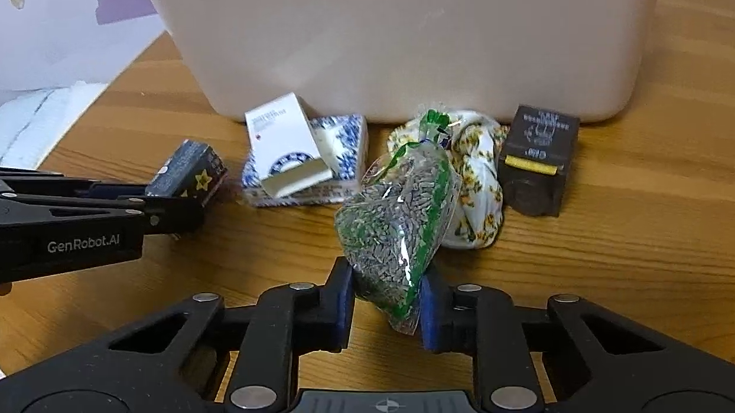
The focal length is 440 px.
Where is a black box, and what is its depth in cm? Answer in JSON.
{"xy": [537, 166], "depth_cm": 18.4}
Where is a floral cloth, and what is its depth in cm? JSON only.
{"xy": [478, 179], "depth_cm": 19.6}
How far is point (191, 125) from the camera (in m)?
0.305
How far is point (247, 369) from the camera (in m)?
0.064
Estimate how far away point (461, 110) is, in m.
0.231
